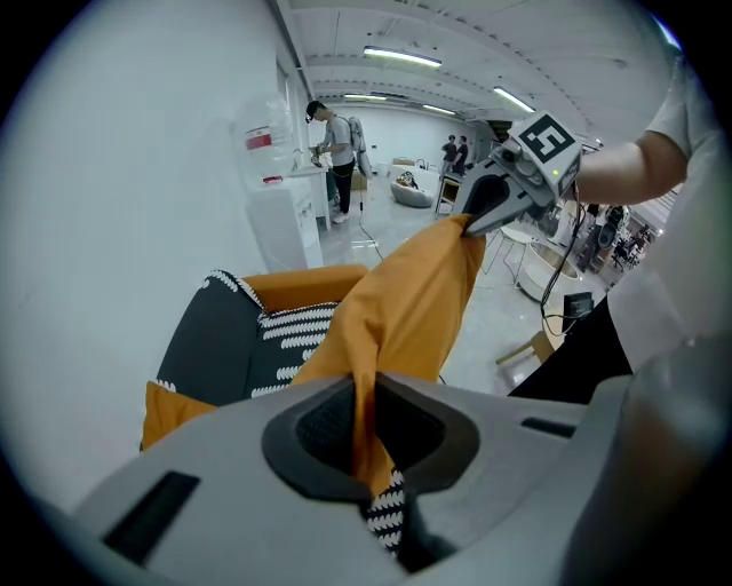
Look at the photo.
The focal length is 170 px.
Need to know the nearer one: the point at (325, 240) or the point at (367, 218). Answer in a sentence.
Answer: The point at (325, 240) sits closer.
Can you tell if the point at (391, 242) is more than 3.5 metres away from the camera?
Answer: no
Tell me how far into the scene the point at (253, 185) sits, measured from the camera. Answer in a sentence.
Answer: It's about 0.85 metres away.
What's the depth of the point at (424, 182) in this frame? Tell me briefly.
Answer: 2.82 metres, roughly.
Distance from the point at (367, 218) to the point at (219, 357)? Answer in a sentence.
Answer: They're about 2.47 metres apart.
